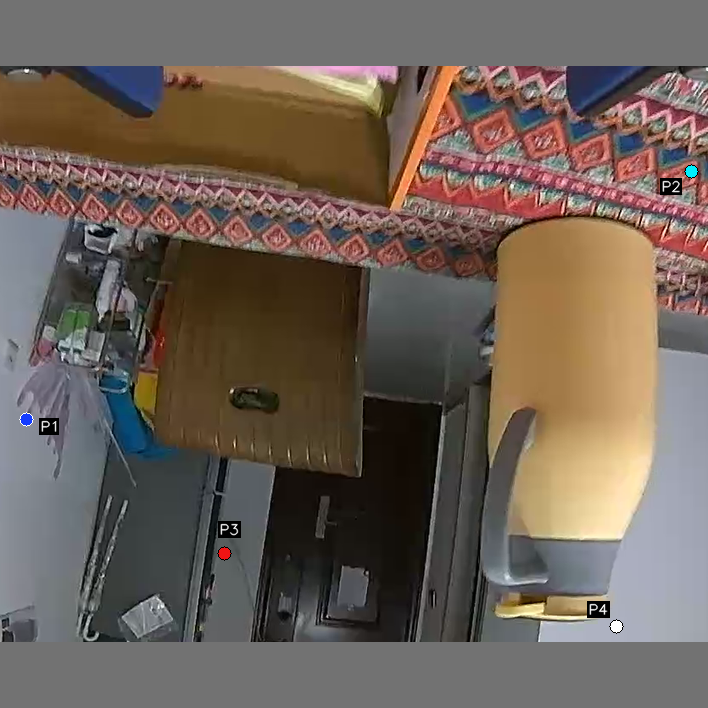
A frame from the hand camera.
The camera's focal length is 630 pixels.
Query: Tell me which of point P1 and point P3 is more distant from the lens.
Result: point P3
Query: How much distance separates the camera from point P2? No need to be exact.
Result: 0.4 m
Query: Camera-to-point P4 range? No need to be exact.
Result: 2.4 m
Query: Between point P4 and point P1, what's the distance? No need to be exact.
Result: 2.4 m
